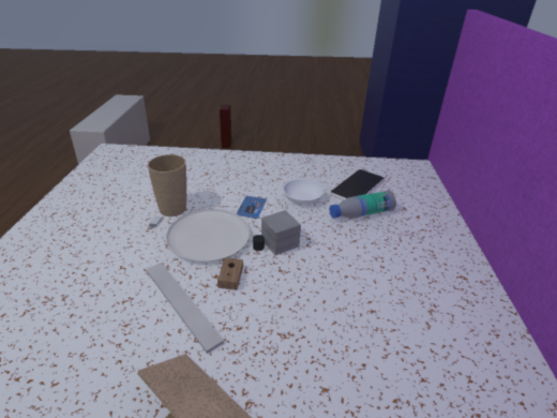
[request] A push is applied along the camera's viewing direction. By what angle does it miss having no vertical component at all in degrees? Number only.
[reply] 35
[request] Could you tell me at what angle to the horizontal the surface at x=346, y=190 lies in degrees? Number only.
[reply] 0
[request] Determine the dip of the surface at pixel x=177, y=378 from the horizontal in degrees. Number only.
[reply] 29
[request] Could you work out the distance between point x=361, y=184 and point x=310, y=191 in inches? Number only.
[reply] 5.4
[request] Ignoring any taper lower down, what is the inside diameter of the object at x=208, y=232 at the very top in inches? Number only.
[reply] 6.7
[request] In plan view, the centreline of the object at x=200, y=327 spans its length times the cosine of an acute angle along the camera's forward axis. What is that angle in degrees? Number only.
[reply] 42
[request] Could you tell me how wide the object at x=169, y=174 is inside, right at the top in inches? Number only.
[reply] 3.1
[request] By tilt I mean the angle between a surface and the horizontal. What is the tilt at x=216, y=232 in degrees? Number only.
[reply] 0
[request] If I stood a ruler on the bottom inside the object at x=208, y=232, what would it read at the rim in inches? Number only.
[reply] 0.4
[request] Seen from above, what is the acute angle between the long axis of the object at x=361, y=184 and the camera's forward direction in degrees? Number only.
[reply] 36
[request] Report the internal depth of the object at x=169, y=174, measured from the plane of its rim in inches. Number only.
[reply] 4.7
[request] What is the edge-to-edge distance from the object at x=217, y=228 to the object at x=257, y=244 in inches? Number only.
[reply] 0.4
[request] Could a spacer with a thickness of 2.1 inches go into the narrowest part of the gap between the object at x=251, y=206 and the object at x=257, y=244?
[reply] Yes.
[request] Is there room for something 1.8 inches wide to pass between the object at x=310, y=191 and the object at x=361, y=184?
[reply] No.
